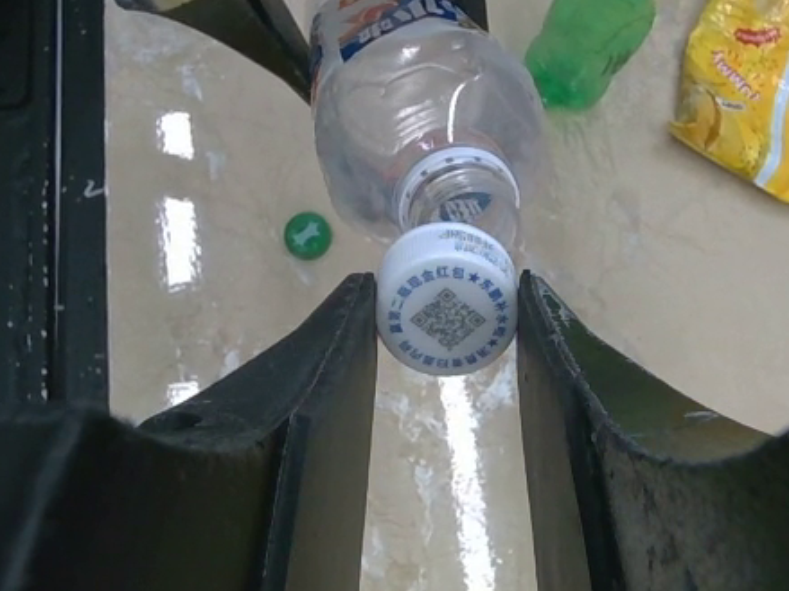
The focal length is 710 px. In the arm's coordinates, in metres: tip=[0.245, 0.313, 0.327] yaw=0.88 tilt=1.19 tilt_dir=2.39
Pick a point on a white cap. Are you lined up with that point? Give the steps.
White cap: pixel (446, 282)
Going straight down, the gripper lands at: (447, 289)
Gap right in the image: about -0.002 m
Gap up in the image: about -0.001 m
Image right, in the arm's axes = (cos(yaw), sin(yaw)) = (cos(0.88), sin(0.88)) = (0.637, 0.771)
Image up, in the arm's axes = (-sin(yaw), cos(yaw)) = (-0.771, 0.637)
Move = gap right * image right + gap up * image up = -0.002 * (0.637, 0.771) + (-0.001) * (-0.771, 0.637) = (-0.001, -0.002) m
New position = tip + move = (0.245, 0.313) + (-0.001, -0.002) = (0.244, 0.311) m
Length of the move = sqrt((-0.001)^2 + (-0.002)^2) = 0.002 m
Lined up (within 0.02 m)? 0.002 < 0.02, so yes
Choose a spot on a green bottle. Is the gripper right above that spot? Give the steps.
Green bottle: pixel (602, 13)
Going straight down, the gripper lands at: (447, 289)
Gap right in the image: about 0.115 m
Gap up in the image: about 0.196 m
Image right, in the arm's axes = (cos(yaw), sin(yaw)) = (cos(0.88), sin(0.88)) = (0.637, 0.771)
Image up, in the arm's axes = (-sin(yaw), cos(yaw)) = (-0.771, 0.637)
Move = gap right * image right + gap up * image up = 0.115 * (0.637, 0.771) + 0.196 * (-0.771, 0.637) = (-0.078, 0.214) m
New position = tip + move = (0.245, 0.313) + (-0.078, 0.214) = (0.167, 0.527) m
Length of the move = sqrt((-0.078)^2 + 0.214^2) = 0.228 m
Lined up (within 0.02 m)? 0.228 >= 0.02, so no
